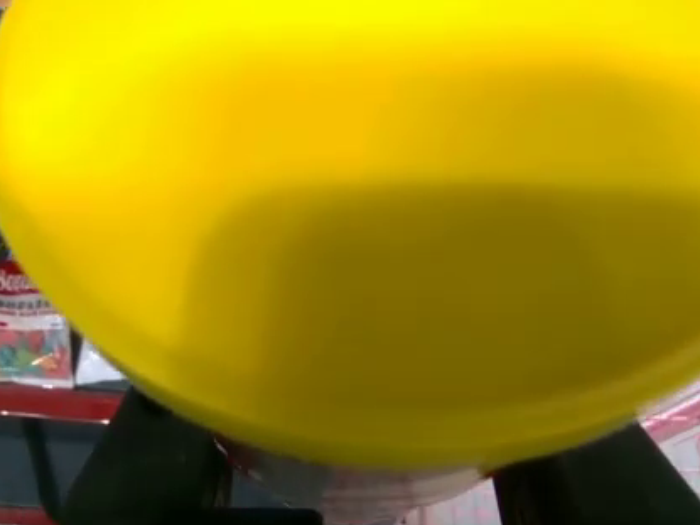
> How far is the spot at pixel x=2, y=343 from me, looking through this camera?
0.653 meters
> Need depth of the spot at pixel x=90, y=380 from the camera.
0.665 meters
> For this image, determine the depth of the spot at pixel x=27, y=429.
0.968 meters
